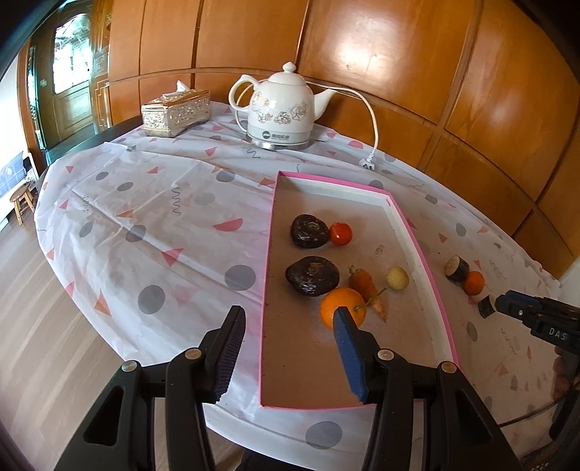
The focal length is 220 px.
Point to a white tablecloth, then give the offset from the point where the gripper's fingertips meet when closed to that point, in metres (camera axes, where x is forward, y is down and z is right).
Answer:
(152, 203), offset (0.146, -0.106, -0.197)

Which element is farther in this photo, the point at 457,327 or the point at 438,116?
the point at 438,116

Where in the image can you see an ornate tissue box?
[176, 112]

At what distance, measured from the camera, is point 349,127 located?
49.0cm

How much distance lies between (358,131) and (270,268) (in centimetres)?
45.8

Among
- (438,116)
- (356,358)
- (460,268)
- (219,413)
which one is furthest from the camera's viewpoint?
(438,116)

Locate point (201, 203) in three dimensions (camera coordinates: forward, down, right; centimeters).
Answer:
(29.1, -6.9, -12.2)

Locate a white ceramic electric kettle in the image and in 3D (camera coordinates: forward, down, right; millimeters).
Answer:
[281,105], at (372, -291, -14)

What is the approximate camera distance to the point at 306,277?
0.655 ft

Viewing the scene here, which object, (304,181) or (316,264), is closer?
(316,264)

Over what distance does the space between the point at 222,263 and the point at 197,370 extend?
0.17 meters

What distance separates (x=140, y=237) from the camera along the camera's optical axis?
9.09 inches

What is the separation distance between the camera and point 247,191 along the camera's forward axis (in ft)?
1.05

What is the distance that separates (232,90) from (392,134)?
393mm

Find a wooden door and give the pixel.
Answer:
[69, 94]

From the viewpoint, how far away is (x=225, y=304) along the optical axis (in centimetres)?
19.7

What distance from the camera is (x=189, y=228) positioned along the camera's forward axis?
254 millimetres

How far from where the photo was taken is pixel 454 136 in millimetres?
377

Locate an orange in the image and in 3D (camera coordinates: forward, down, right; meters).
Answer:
(353, 298), at (0.178, 0.039, 0.054)

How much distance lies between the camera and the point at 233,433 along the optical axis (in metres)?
0.14

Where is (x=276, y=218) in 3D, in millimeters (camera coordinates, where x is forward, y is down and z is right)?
(283, -43, -16)

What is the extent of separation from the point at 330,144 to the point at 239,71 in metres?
0.37

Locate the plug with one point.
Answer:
[367,165]
